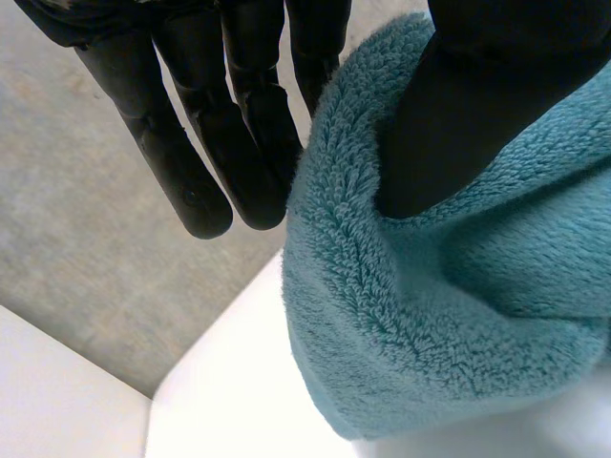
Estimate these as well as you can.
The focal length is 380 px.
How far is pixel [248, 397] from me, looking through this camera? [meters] 0.441 m
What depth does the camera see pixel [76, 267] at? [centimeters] 58.1 cm
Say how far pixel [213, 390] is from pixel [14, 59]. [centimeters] 53.3 cm
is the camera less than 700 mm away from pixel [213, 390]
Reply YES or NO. YES
